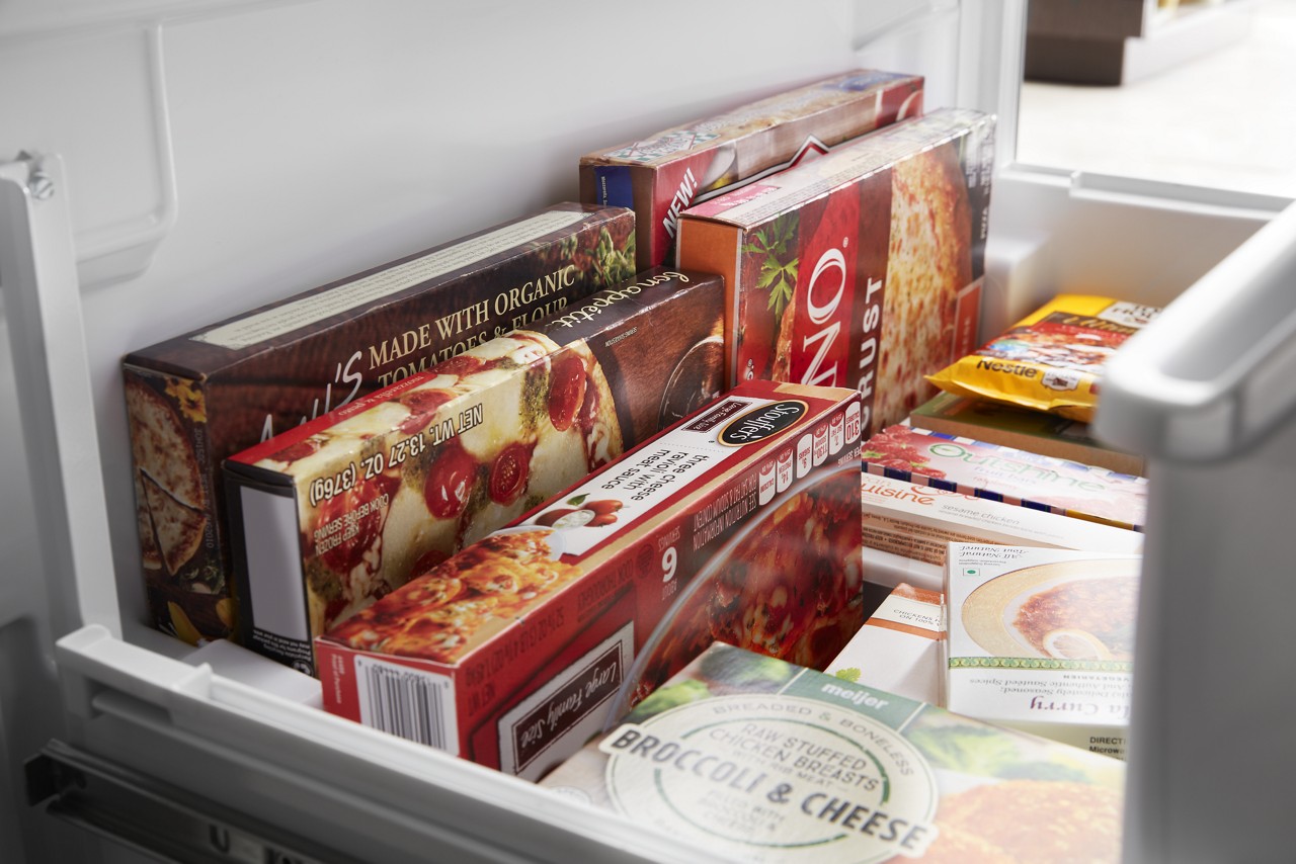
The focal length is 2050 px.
How broad is the green and white box at (1044,641) in mm?
Answer:
128 mm or so.
camera to the green and white box at (1044,641) distance pls
(in mm)
Answer:
That's 971 mm.
